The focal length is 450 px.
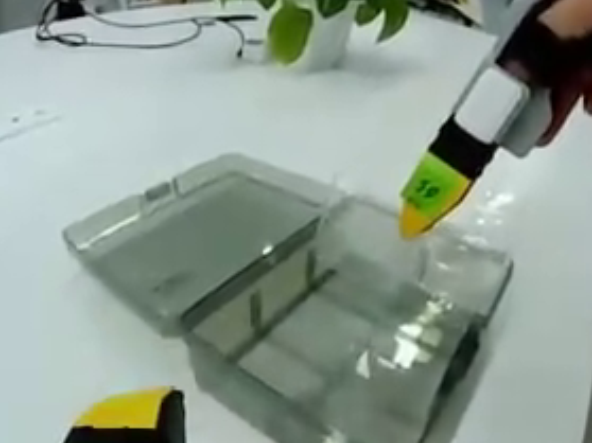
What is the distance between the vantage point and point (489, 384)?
227mm

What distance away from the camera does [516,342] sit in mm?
254

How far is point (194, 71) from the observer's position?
2.129 ft

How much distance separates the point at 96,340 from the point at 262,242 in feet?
0.397

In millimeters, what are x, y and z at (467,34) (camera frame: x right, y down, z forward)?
(594, -683, 1430)

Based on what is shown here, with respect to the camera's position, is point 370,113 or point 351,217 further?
point 370,113

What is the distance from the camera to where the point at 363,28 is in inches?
44.84

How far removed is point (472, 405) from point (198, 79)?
0.554 meters

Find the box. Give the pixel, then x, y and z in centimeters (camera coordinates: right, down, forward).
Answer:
(342, 340), at (2.5, 6.8, 25.2)

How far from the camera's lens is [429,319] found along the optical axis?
26.8cm

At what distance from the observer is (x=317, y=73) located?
0.707 metres

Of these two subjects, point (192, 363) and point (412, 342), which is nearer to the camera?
point (192, 363)

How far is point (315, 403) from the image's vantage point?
0.700 ft

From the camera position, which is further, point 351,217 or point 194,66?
point 194,66

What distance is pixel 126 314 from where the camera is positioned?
0.829 feet

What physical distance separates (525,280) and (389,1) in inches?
20.24

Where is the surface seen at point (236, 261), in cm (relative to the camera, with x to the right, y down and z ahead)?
(-3.6, 2.4, 26.4)

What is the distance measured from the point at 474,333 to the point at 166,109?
1.444ft
